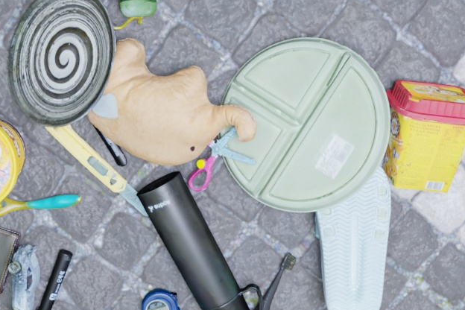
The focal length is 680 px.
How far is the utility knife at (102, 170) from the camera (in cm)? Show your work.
Edge pixels: (56, 127), (147, 214)
Physical span across the line of sight ~ 17.6 cm
Apparent span = sqrt((147 - 56)**2 + (214 - 127)**2) = 126 px
Depth = focal length * physical span / apparent span = 680 * 17.6 / 126 = 95.0 cm
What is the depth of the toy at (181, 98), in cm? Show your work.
Edge pixels: (109, 73), (255, 136)
Physical span across the line of sight ~ 20.6 cm
Apparent span = sqrt((255 - 109)**2 + (136 - 73)**2) = 159 px
Depth = focal length * physical span / apparent span = 680 * 20.6 / 159 = 88.1 cm
